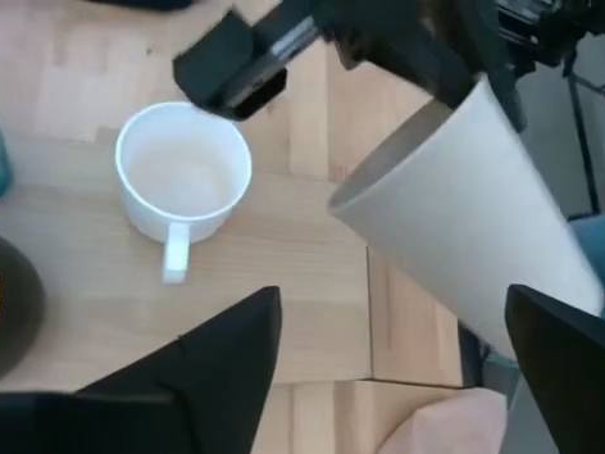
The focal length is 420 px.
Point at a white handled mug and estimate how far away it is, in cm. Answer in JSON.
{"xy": [182, 151], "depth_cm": 28.8}
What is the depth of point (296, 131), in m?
0.49
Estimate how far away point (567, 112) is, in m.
2.35
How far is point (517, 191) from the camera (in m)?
0.15
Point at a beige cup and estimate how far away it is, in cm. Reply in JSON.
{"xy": [445, 199], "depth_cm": 14.4}
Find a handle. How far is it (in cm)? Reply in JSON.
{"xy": [177, 248], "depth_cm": 27.5}
